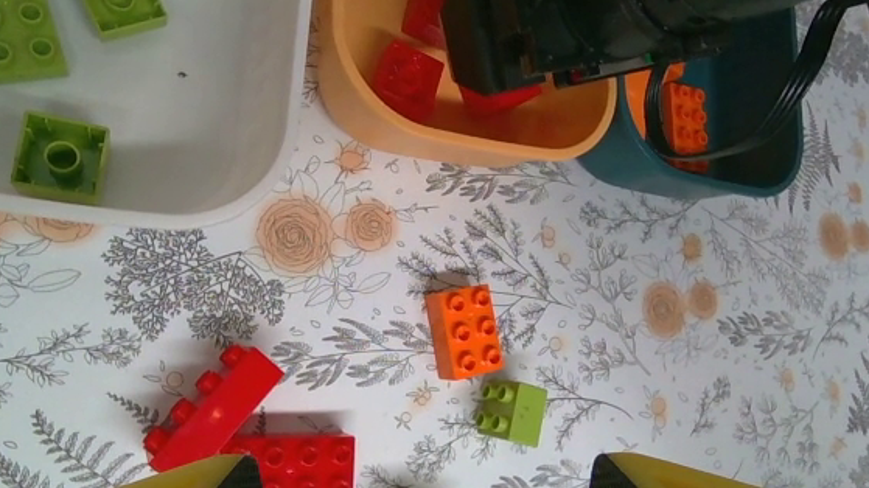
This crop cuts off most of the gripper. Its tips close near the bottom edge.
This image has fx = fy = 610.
[INFO] the white dish at (223,122) relative offset (hand frame): Left by 4 inches; up by 0 inches; forward by 9 inches
[INFO] claw tip to the teal dish at (764,165) distance: 16 inches
[INFO] lateral correction for the orange brick at (684,117): Right
